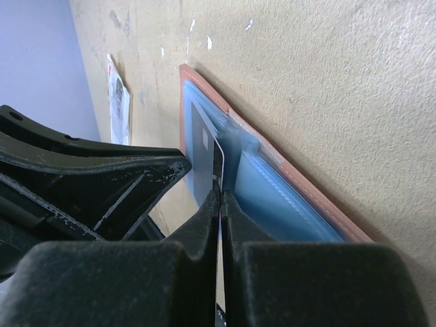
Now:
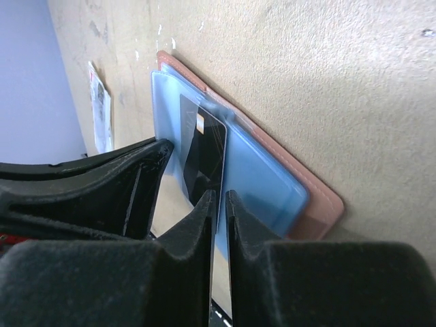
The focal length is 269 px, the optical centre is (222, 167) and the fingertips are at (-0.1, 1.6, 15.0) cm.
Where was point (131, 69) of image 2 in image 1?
[154, 67]
